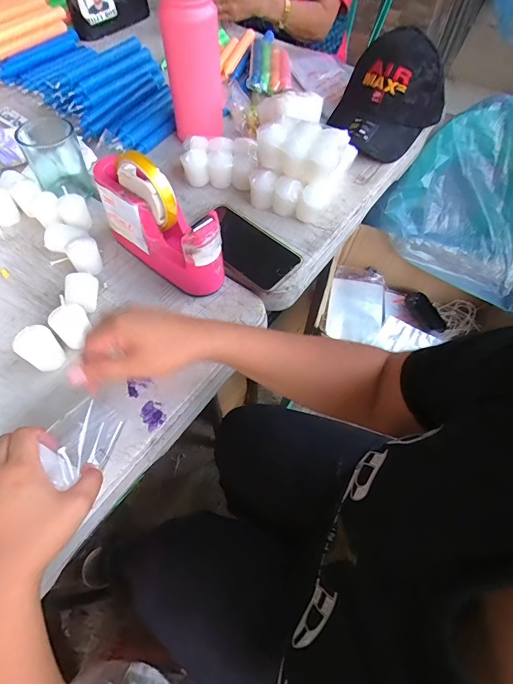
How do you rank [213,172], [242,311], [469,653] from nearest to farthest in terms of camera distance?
[469,653] → [242,311] → [213,172]

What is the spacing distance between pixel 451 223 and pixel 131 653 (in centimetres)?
96.4

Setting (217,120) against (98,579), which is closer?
(217,120)

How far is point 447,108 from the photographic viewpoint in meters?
1.92

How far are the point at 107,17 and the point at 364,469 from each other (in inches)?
39.01

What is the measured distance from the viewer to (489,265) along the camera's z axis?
74.3 centimetres

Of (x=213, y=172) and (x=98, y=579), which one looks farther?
(x=98, y=579)

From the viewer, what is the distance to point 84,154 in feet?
1.94

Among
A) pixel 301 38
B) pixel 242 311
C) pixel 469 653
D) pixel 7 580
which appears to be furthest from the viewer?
pixel 301 38

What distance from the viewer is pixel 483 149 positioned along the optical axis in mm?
683

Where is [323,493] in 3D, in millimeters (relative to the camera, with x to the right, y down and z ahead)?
(96, 219, 542)

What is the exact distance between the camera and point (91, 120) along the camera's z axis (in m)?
0.59

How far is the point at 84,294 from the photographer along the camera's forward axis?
1.487ft

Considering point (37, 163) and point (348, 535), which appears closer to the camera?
point (348, 535)

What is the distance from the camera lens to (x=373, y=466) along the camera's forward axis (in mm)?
292

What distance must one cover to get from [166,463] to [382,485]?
2.935ft

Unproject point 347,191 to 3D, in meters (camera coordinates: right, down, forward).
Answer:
(0.142, -0.234, 0.584)

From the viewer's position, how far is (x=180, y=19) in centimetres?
48.9

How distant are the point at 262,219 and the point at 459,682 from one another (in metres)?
0.51

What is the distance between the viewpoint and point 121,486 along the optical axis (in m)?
0.38

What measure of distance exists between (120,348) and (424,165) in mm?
667

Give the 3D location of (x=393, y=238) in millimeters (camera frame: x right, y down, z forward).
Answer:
(275, -207, 755)

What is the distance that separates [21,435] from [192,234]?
0.25 metres
